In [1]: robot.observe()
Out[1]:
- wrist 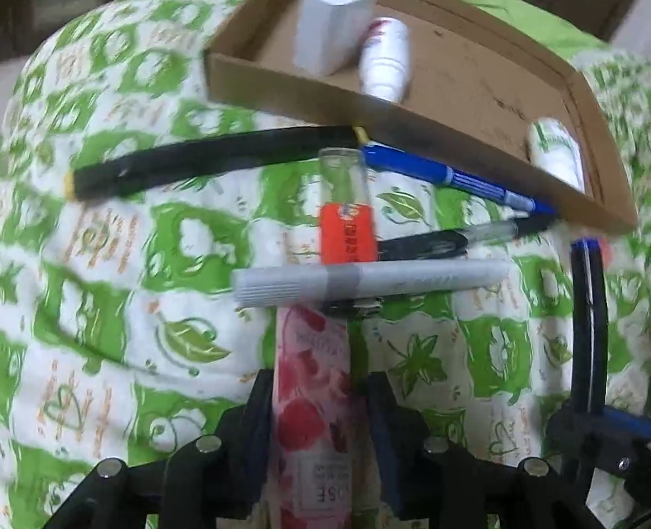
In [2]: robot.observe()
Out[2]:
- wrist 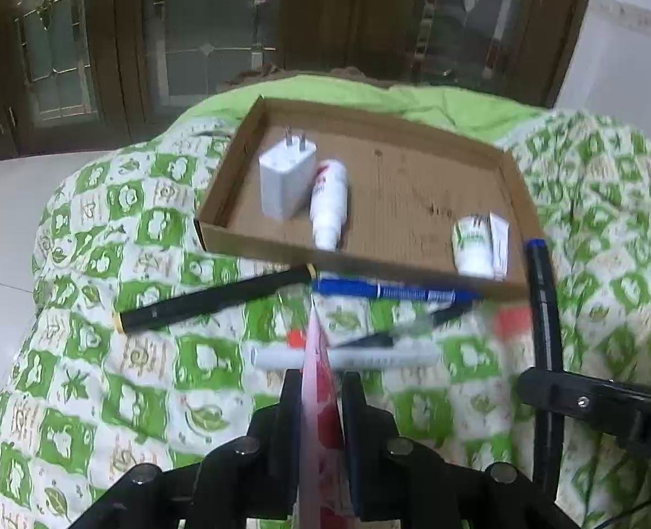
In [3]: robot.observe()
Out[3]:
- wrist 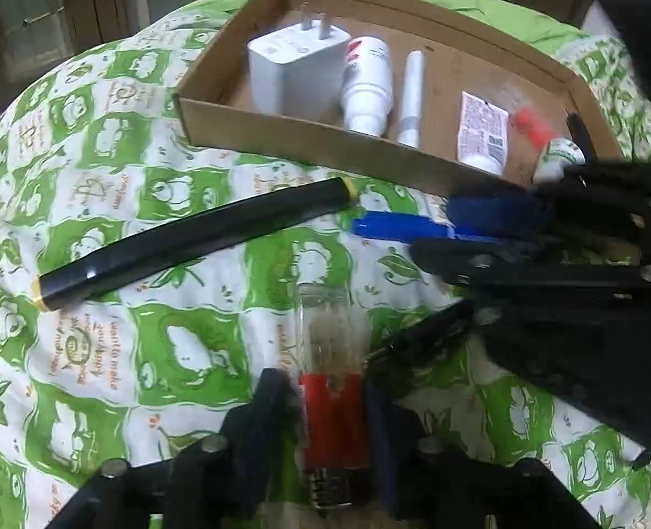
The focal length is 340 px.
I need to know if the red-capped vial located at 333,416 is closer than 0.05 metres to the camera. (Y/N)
N
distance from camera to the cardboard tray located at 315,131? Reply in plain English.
Somewhere near 0.144 metres.
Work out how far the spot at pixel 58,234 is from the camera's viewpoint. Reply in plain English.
0.118 metres.
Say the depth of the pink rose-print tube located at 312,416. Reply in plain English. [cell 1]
Roughly 0.093 metres.
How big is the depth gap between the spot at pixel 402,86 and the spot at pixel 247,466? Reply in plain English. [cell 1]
0.101 metres farther.
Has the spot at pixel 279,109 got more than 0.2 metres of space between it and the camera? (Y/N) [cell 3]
N
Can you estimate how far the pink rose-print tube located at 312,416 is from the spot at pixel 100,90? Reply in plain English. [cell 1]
About 0.206 metres, straight-line.
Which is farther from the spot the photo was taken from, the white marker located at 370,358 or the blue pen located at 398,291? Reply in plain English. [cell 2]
Looks like the blue pen.
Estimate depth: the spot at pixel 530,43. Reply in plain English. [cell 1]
Around 0.242 metres.
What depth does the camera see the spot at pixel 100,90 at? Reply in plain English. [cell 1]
About 0.150 metres.
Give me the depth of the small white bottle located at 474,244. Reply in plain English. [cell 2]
Looks like 0.260 metres.
